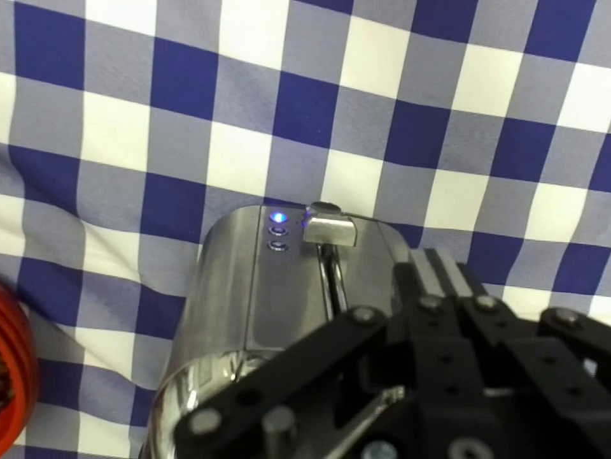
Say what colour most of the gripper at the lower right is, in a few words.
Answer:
Mostly black
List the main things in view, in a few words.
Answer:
Toaster, checked tablecloth, orange bowl, black gripper
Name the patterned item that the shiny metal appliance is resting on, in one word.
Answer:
Tablecloth
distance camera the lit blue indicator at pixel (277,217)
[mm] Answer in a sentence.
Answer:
From the lens, the lit blue indicator at pixel (277,217) is about 296mm away.
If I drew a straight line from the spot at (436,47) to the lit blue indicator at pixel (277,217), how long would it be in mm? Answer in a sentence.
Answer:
Between the spot at (436,47) and the lit blue indicator at pixel (277,217), the distance is 154mm.
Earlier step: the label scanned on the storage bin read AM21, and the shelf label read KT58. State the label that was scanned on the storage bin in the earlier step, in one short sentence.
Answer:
The storage bin's label read AM21.
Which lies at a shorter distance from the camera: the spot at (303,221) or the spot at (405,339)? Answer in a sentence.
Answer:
Checking the spot at (303,221) against the spot at (405,339), the one with less depth is the spot at (405,339).
